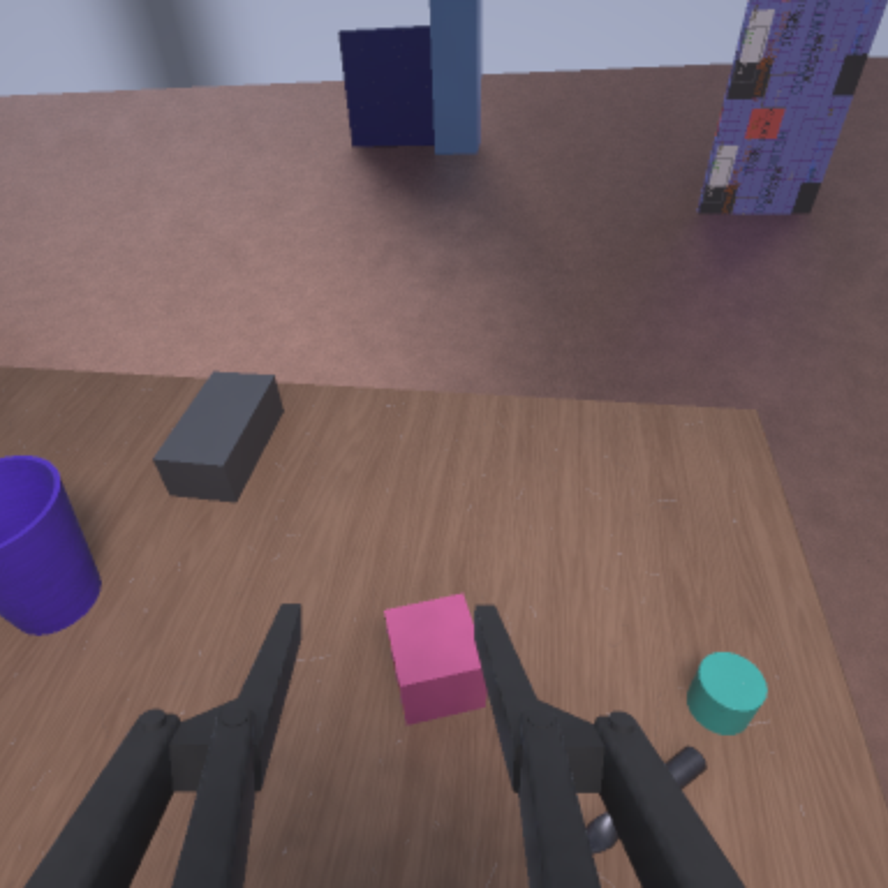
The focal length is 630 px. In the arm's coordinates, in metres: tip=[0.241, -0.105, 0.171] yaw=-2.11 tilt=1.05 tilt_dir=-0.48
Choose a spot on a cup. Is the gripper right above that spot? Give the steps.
Cup: at (24, 567)
Spot straight below the gripper: (421, 822)
Gap right in the picture: about -0.191 m
Gap up in the picture: about 0.100 m
Picture right, in the arm's axes = (cos(yaw), sin(yaw)) = (cos(-2.11), sin(-2.11)) = (-0.513, -0.858)
Picture up, in the arm's axes = (-sin(yaw), cos(yaw)) = (0.858, -0.513)
Move = gap right * picture right + gap up * picture up = -0.191 * (-0.513, -0.858) + 0.100 * (0.858, -0.513) = (0.184, 0.113) m
New position = tip + move = (0.241, -0.105) + (0.184, 0.113) = (0.425, 0.008) m
Length of the move = sqrt(0.184^2 + 0.113^2) = 0.216 m
Lined up (within 0.02 m)? 0.216 >= 0.02, so no
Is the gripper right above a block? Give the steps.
Block: at (435, 660)
Spot straight below the gripper: (421, 822)
Gap right in the picture: about 0.010 m
Gap up in the picture: about 0.053 m
Picture right, in the arm's axes = (cos(yaw), sin(yaw)) = (cos(-2.11), sin(-2.11)) = (-0.513, -0.858)
Picture up, in the arm's axes = (-sin(yaw), cos(yaw)) = (0.858, -0.513)
Move = gap right * picture right + gap up * picture up = 0.010 * (-0.513, -0.858) + 0.053 * (0.858, -0.513) = (0.040, -0.036) m
New position = tip + move = (0.241, -0.105) + (0.040, -0.036) = (0.281, -0.141) m
Length of the move = sqrt(0.040^2 + (-0.036)^2) = 0.054 m
Lined up (within 0.02 m)? 0.054 >= 0.02, so no
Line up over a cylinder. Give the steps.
Cylinder: at (727, 692)
Spot straight below the gripper: (421, 822)
Gap right in the picture: about 0.137 m
Gap up in the picture: about 0.039 m
Picture right, in the arm's axes = (cos(yaw), sin(yaw)) = (cos(-2.11), sin(-2.11)) = (-0.513, -0.858)
Picture up, in the arm's axes = (-sin(yaw), cos(yaw)) = (0.858, -0.513)
Move = gap right * picture right + gap up * picture up = 0.137 * (-0.513, -0.858) + 0.039 * (0.858, -0.513) = (-0.037, -0.138) m
New position = tip + move = (0.241, -0.105) + (-0.037, -0.138) = (0.204, -0.243) m
Length of the move = sqrt((-0.037)^2 + (-0.138)^2) = 0.143 m
Lined up before the move (within 0.02 m)? 0.143 >= 0.02, so no
